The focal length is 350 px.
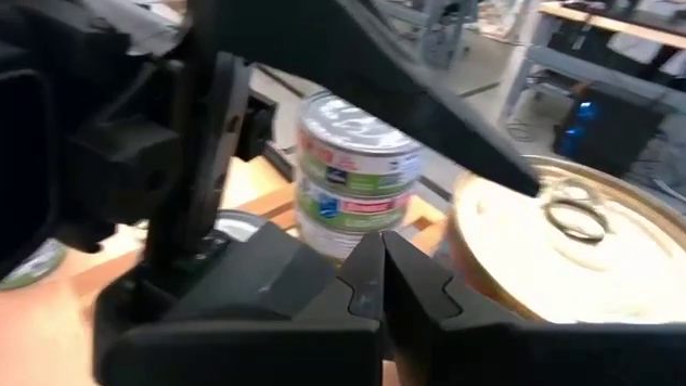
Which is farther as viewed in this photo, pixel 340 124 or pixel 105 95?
pixel 340 124

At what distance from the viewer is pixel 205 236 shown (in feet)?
0.428

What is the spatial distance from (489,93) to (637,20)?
108.9 cm

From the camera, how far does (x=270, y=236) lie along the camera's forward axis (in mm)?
149

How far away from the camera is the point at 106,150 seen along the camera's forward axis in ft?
0.257

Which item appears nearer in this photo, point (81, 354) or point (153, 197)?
point (153, 197)

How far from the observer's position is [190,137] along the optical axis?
100 millimetres

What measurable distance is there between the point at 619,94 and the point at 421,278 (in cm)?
275.1

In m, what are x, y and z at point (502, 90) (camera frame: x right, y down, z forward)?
(1.452, -0.934, 3.209)

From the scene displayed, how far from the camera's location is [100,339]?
0.114 meters

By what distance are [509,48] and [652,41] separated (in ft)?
5.715

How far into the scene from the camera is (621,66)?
93.51 inches

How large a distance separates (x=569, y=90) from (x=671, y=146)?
71.0cm

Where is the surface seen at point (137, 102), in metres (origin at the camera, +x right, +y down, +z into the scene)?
(-0.051, -0.022, 0.086)

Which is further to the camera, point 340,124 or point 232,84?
point 340,124

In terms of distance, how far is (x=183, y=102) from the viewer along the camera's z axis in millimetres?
92

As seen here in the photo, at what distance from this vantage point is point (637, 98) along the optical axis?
213.5 centimetres

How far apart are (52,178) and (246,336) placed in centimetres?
7.8

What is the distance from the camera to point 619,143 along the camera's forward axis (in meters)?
2.201

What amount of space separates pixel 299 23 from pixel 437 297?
6.3 cm

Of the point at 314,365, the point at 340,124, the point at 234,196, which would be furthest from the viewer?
the point at 234,196

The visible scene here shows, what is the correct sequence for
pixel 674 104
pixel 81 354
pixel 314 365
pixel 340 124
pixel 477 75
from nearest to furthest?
pixel 314 365 < pixel 340 124 < pixel 81 354 < pixel 674 104 < pixel 477 75

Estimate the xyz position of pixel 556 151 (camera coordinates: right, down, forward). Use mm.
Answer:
(1492, -292, 2458)
